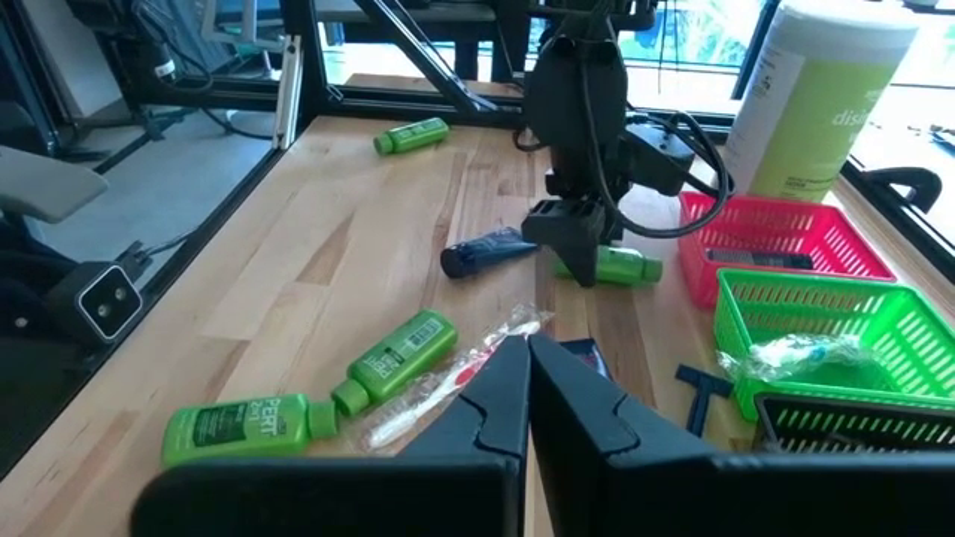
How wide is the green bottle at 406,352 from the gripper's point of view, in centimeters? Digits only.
3.4
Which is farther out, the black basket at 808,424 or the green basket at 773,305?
green basket
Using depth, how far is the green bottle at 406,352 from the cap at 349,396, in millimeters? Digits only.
48
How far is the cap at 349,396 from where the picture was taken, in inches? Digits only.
12.3
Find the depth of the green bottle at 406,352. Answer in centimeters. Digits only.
33.9
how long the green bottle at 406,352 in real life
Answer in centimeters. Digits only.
9.7
